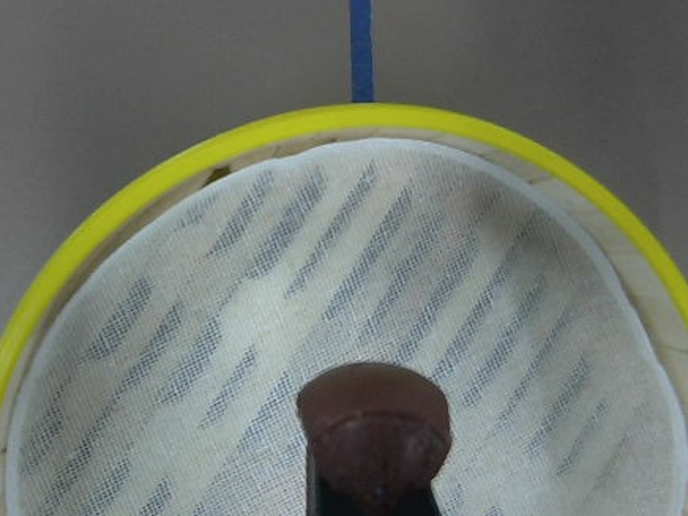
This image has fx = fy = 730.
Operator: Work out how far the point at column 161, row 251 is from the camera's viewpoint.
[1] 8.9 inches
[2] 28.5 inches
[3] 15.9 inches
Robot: 1
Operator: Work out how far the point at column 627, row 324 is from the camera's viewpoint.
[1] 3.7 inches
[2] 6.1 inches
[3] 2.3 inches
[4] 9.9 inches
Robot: 4
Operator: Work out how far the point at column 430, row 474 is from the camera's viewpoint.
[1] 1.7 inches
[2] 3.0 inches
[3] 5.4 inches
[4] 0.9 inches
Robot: 3
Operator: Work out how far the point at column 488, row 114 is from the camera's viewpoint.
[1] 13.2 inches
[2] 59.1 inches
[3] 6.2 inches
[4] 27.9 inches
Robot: 1
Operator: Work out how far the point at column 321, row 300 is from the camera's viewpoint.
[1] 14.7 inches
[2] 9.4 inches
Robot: 2
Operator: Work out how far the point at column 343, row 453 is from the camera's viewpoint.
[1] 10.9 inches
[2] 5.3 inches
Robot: 2
